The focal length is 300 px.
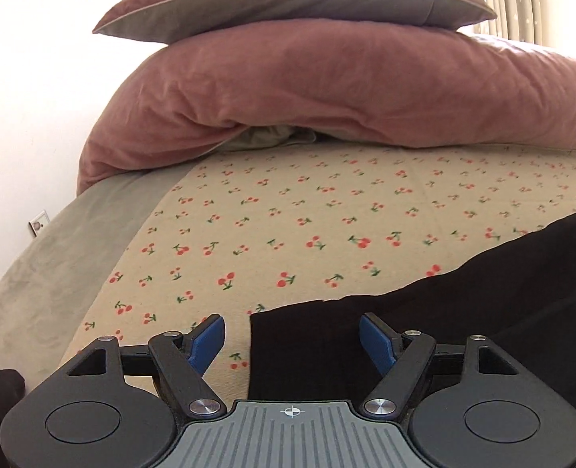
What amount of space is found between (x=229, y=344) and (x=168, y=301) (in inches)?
2.67

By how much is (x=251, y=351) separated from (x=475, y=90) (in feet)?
1.24

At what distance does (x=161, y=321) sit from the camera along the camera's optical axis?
19.7 centimetres

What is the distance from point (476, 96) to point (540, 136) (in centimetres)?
13.2

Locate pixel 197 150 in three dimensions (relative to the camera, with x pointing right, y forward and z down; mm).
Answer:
(-131, 405, -121)

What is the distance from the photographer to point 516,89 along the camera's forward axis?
0.27 meters

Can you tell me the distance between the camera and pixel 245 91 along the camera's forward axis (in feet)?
1.13

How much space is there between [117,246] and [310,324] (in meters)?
0.23

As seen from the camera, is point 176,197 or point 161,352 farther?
point 176,197

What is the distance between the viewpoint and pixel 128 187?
39.0 cm

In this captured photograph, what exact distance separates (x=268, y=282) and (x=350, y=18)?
15.95 inches

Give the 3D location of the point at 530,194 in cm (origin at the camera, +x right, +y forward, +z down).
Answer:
(26.5, 24.6, -4.7)

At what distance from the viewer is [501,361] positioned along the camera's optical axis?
0.07 meters

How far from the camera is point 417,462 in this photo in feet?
0.13

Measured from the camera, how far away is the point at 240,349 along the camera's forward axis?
0.559ft

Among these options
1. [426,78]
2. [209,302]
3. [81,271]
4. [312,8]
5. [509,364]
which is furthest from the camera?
[312,8]

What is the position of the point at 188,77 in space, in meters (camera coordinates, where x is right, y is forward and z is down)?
(-0.136, 0.353, -0.215)

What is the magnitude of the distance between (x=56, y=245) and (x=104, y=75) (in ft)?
3.75

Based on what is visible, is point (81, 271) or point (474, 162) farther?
point (474, 162)

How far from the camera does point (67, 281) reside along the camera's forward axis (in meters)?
0.24

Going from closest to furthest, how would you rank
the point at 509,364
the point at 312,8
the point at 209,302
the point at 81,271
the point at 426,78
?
the point at 509,364 → the point at 209,302 → the point at 81,271 → the point at 426,78 → the point at 312,8

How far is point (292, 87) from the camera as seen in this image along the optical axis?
335 mm
